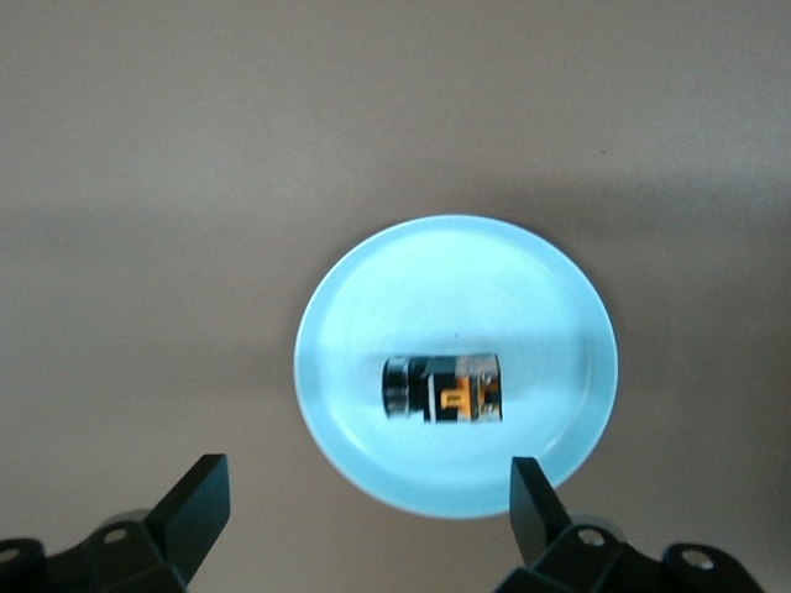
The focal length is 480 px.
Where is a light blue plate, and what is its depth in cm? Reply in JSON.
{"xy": [457, 278], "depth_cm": 27.5}
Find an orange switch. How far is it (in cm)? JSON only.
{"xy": [444, 387], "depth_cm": 26.1}
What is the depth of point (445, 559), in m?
0.33
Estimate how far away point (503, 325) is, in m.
0.28
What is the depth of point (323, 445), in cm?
29.5
